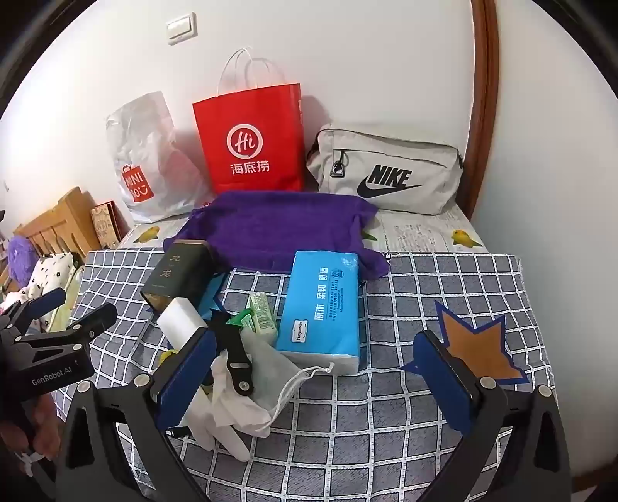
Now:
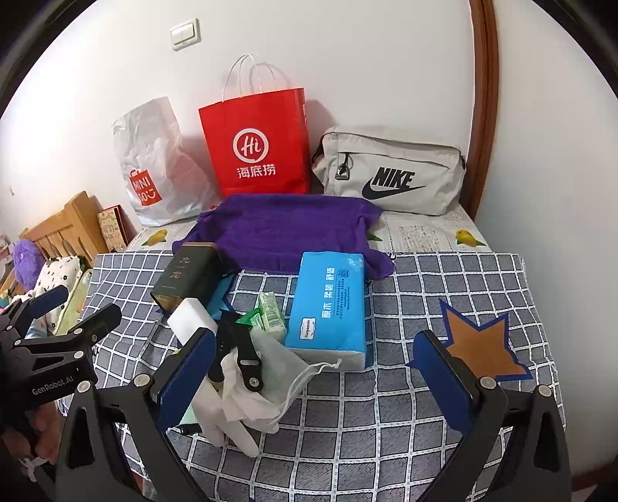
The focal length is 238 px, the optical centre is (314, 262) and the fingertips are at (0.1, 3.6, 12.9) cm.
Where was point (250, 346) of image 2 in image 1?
[240, 349]
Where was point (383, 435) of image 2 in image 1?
[377, 441]
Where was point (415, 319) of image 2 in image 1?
[409, 321]
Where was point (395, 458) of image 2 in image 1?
[389, 464]
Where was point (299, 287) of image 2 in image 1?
[291, 287]
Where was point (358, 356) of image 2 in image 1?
[351, 360]
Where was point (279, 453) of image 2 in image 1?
[270, 457]
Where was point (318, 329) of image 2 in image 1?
[310, 332]
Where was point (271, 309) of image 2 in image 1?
[262, 310]
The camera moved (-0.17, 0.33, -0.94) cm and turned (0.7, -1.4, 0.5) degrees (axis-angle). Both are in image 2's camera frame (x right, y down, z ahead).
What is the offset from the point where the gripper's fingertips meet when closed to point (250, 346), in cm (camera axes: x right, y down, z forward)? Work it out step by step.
Same point in image 1: (240, 349)
Lens distortion: small
Corrected for the turn = (240, 349) rotated by (-0.7, 1.4, -0.5) degrees = (247, 352)
Shift in y = 352 - 346 = 6 px, too small to triangulate
Depth by eye ≈ 24.6 cm
Right of the camera ≈ -7.1 cm
Down from the camera ≈ 9.3 cm
Offset = (right, down, depth) - fingertips = (-7.1, 9.3, 24.6) - (0.1, 3.6, 12.9) = (-7.2, 5.7, 11.7) cm
Between the fingers? no
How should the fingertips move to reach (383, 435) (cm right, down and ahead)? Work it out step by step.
Same point in image 1: (377, 441)
Lens distortion: too large to triangulate
Depth by eye ≈ 19.3 cm
Right of the camera ≈ 7.3 cm
Down from the camera ≈ 18.1 cm
Offset = (right, down, depth) - fingertips = (7.3, 18.1, 19.3) - (0.1, 3.6, 12.9) = (7.2, 14.5, 6.4) cm
Between the fingers? no
